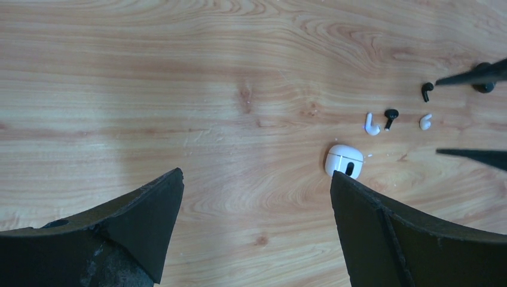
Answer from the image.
[INFO] gripper advance to level with the white earbud located at (372, 128): 16.7cm
